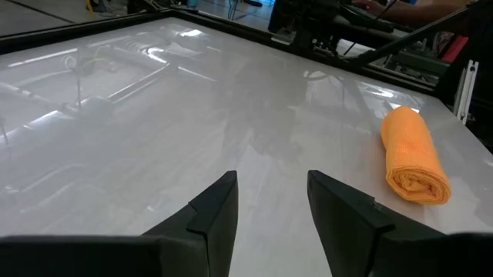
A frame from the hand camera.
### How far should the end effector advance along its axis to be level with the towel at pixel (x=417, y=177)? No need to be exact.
5 inches

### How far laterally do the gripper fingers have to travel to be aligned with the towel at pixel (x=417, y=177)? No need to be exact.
Right by 6 inches

